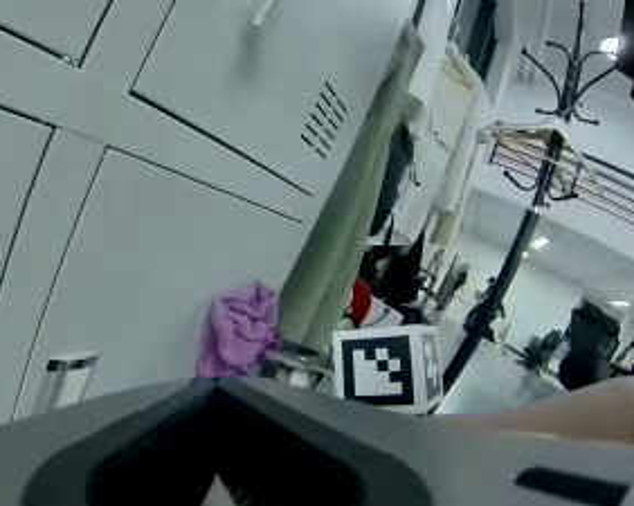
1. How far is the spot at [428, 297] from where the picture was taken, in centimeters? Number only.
501.3
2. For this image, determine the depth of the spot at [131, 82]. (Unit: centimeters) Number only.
14.3
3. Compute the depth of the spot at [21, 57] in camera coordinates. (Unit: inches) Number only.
3.6
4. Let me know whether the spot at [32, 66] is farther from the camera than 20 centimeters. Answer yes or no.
No.
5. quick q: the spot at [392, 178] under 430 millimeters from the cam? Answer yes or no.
No.
